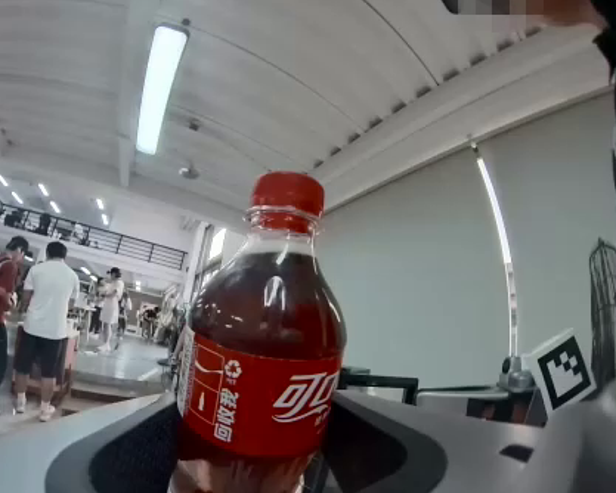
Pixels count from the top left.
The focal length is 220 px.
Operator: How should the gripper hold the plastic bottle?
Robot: Gently but firmly, keeping it upright.
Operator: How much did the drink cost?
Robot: Can't tell from the photo.
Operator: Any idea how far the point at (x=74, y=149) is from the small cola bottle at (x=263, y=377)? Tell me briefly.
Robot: approx 3.34 m
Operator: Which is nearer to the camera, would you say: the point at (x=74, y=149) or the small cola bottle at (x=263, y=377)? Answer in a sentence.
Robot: The nearer one is the small cola bottle at (x=263, y=377).
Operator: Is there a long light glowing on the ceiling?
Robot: Yes, there is.
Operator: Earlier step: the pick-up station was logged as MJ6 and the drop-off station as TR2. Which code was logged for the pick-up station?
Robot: MJ6
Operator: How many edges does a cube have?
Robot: Twelve.
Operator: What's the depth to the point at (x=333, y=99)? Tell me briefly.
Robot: About 1.66 m from the camera.
